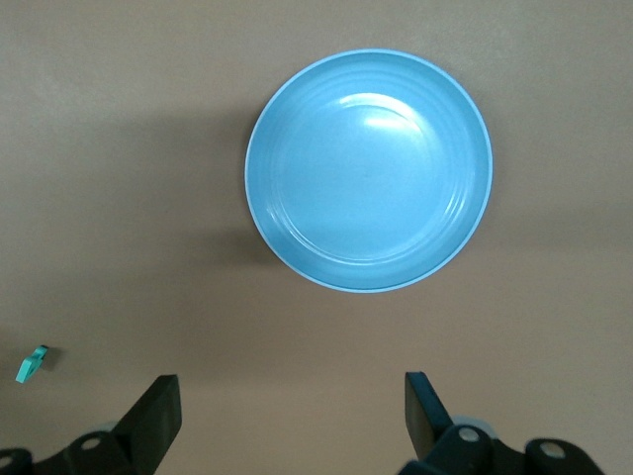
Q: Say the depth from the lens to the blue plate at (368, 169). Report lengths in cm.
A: 32.3 centimeters
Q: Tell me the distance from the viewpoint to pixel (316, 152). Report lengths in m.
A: 0.320 meters
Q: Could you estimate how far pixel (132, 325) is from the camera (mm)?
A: 394 millimeters
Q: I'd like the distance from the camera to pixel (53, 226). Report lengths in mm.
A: 359 millimeters
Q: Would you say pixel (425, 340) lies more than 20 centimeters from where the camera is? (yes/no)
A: Yes
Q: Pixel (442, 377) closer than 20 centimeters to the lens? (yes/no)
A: No
